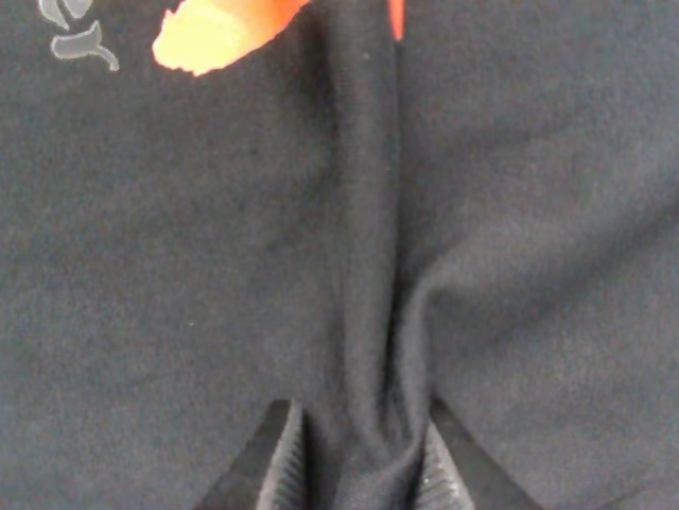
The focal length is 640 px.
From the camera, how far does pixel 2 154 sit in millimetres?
116
